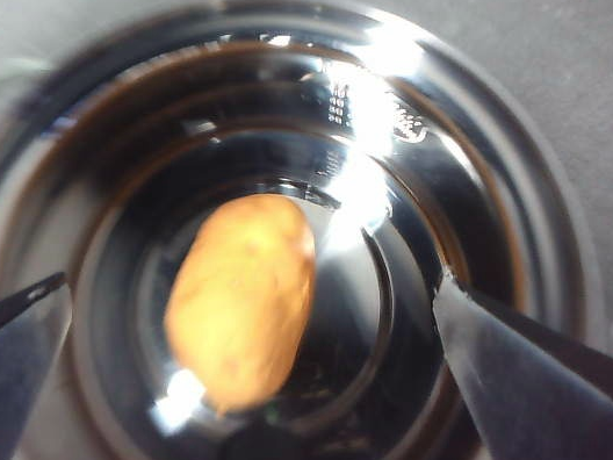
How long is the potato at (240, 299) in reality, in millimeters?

about 90 millimetres

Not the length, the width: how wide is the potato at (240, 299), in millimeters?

about 57 millimetres

